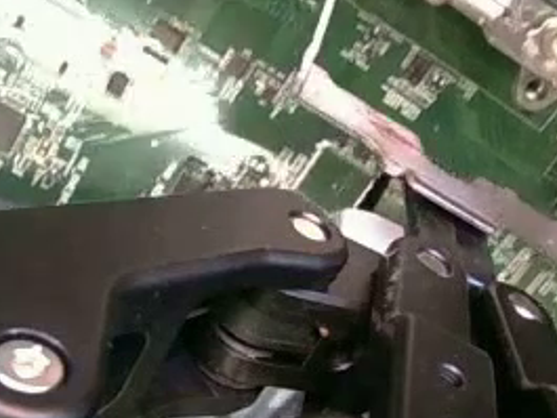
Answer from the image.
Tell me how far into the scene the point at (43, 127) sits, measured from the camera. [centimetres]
Around 20.2 cm
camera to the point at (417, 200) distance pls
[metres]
Around 0.152 m
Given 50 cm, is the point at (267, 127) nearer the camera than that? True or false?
True
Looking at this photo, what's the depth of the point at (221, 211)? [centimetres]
Around 11.3 cm
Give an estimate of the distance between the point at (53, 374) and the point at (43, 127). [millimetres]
Around 136 mm
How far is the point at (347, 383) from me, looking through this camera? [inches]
Around 4.2 in
